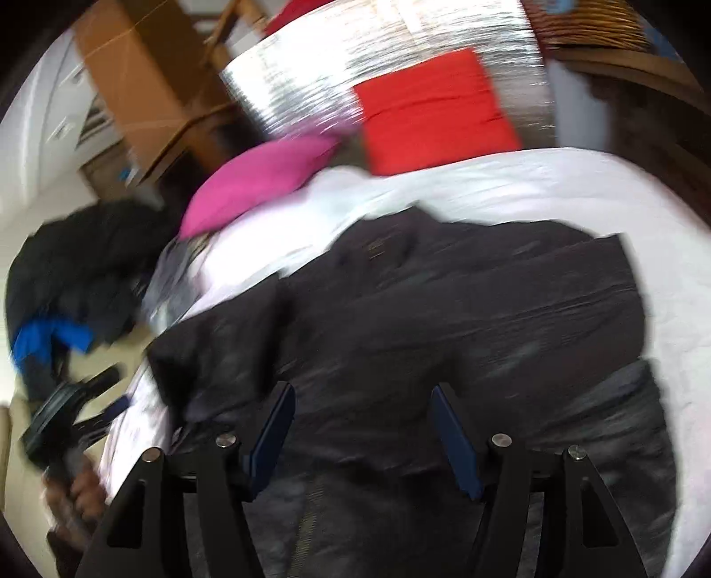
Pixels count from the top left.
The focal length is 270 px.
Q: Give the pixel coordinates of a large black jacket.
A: x=444, y=311
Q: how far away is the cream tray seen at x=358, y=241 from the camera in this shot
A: not found
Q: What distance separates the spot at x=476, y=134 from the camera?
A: around 19.9 inches
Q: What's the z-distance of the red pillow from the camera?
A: around 20.9 inches
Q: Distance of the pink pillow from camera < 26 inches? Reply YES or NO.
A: YES
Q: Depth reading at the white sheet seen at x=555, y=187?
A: around 12.7 inches
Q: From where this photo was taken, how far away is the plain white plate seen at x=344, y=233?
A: plain white plate not visible
